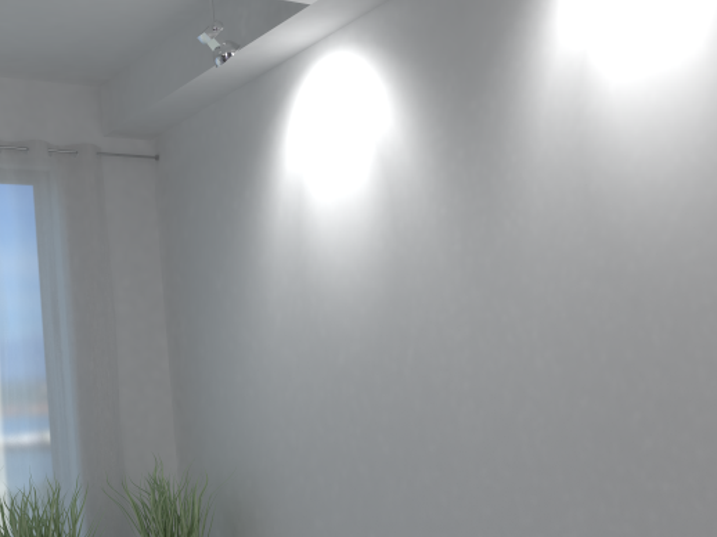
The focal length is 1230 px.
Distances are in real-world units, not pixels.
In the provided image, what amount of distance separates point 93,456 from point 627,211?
3.76 meters

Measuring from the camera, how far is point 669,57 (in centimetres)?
419

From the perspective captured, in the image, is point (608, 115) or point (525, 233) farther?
point (525, 233)

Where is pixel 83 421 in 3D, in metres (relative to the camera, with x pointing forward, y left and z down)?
(6.97, 1.52, 0.85)

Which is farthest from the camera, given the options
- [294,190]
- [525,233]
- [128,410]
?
[128,410]

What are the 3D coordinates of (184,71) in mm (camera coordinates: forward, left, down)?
(6535, 899, -1027)

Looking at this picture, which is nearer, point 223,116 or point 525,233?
point 525,233

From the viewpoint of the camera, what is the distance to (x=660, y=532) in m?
4.20

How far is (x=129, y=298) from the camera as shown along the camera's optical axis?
7.30m

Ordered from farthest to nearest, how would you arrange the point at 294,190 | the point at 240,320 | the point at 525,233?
the point at 240,320, the point at 294,190, the point at 525,233

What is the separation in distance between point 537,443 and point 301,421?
68.2 inches

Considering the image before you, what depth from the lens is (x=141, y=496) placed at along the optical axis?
7.12 m

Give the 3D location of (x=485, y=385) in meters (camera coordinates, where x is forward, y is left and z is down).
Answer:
(4.99, -0.52, 0.48)

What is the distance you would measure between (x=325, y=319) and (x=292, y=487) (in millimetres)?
915

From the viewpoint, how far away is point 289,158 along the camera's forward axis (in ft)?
20.5

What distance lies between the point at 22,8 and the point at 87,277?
5.31 ft

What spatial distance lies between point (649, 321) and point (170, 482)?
3807 mm

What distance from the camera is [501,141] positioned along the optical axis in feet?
16.1

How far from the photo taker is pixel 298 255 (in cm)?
618

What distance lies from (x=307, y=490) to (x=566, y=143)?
240cm

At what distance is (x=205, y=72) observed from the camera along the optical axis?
6.36 m

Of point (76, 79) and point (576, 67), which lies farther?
point (76, 79)

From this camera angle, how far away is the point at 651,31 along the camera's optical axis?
4265mm
